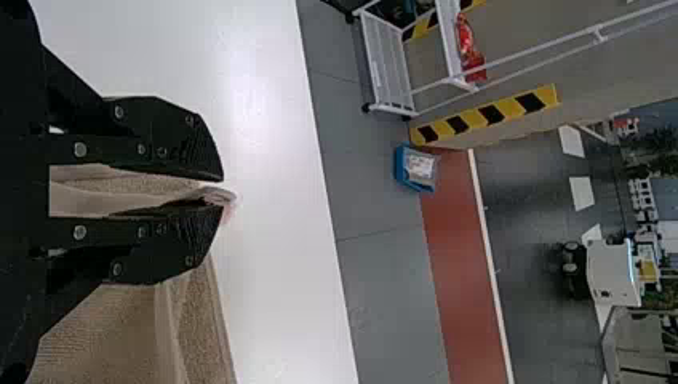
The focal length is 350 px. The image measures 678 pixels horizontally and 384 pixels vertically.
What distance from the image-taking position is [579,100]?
1615 mm

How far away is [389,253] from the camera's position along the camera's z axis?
179.1 cm

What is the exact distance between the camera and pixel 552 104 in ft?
5.353

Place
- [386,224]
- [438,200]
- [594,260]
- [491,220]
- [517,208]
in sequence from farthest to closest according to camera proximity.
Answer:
1. [594,260]
2. [517,208]
3. [491,220]
4. [438,200]
5. [386,224]

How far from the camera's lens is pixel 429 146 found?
7.396 feet

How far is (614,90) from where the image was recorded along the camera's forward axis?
1543mm

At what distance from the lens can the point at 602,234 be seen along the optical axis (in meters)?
6.707

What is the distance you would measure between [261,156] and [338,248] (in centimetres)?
120.7

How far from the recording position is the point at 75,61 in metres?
0.263

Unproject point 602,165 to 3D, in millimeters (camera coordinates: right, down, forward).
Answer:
(6440, -612, 8401)

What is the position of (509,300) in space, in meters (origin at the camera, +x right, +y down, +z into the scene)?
(1.414, 0.910, 2.862)

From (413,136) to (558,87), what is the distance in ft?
2.579

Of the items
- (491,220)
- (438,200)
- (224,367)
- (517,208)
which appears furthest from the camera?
(517,208)

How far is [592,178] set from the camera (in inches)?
278.04

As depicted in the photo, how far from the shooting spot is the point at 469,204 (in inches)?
102.20

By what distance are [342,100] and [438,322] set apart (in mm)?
1381

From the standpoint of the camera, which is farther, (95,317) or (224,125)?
(224,125)

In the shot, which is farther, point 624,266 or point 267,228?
point 624,266

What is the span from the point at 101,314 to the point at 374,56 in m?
1.857

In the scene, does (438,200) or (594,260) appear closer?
(438,200)

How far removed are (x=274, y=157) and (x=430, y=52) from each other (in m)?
1.898

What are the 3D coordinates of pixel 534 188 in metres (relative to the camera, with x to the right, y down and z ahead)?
(2.257, -0.030, 3.972)

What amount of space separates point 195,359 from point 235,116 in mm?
226
